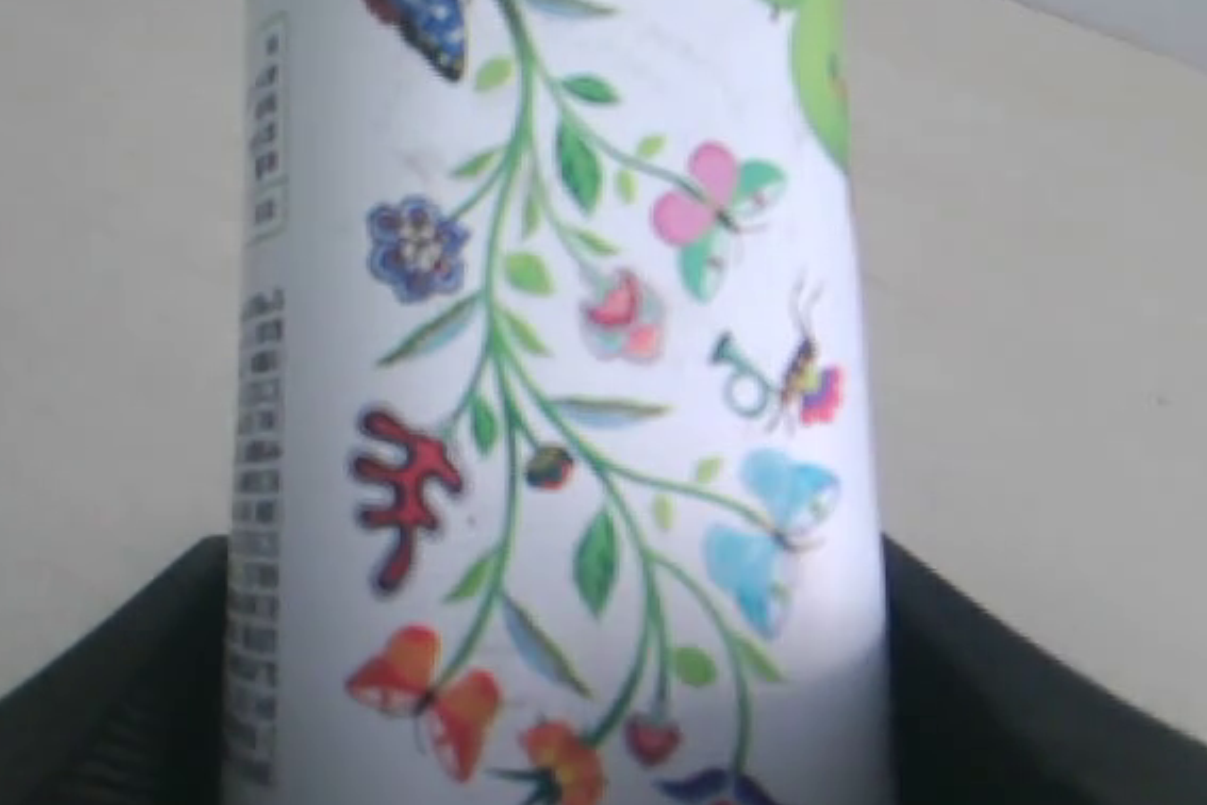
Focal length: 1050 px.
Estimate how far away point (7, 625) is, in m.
0.336
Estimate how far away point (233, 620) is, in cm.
9.5
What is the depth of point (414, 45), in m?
0.091
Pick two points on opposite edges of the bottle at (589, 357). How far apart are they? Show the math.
Actual size ≈ 5.8 cm
Endpoints: (241, 357), (863, 357)
Size in the image = 863 − 241 = 622 px
